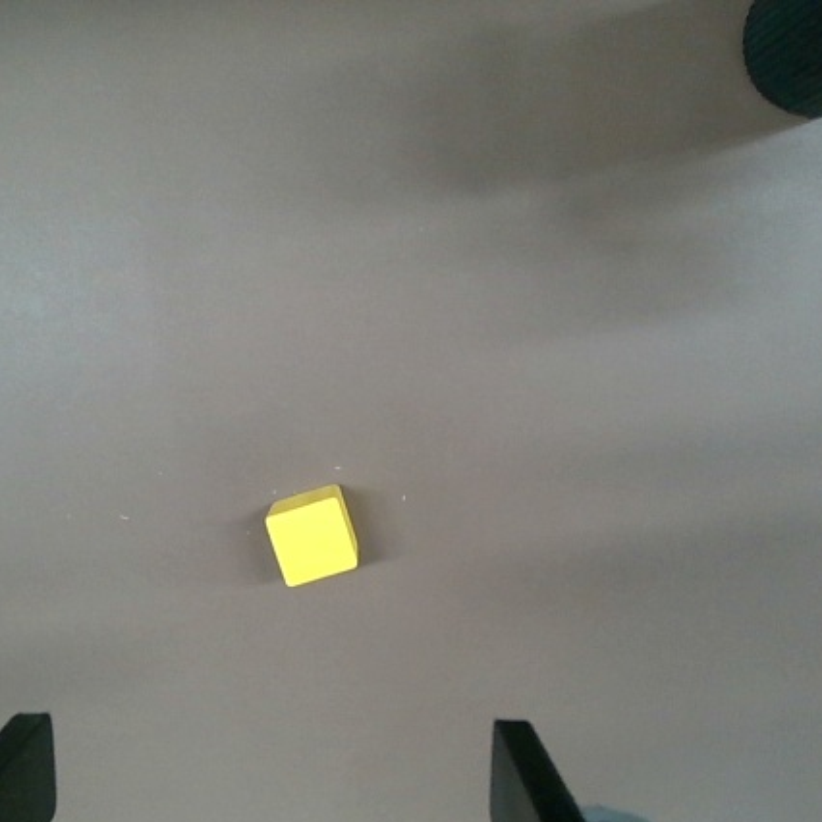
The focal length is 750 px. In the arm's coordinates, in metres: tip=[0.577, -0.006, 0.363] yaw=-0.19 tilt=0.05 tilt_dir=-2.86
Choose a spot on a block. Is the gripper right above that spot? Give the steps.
Block: pixel (313, 535)
Spot straight below the gripper: (329, 480)
Gap right in the image ≈ -0.009 m
Gap up in the image ≈ -0.027 m
Image right, in the arm's axes = (cos(yaw), sin(yaw)) = (cos(-0.19), sin(-0.19)) = (0.982, -0.189)
Image up, in the arm's axes = (-sin(yaw), cos(yaw)) = (0.189, 0.982)
Move = gap right × image right + gap up × image up = -0.009 × (0.982, -0.189) + (-0.027) × (0.189, 0.982) = (-0.014, -0.025) m
Target = tip + move = (0.577, -0.006) + (-0.014, -0.025) = (0.563, -0.031) m
Distance to move = √((-0.014)² + (-0.025)²) = 0.029 m
Lined up (within 0.02 m)? 0.029 ≥ 0.02, so no
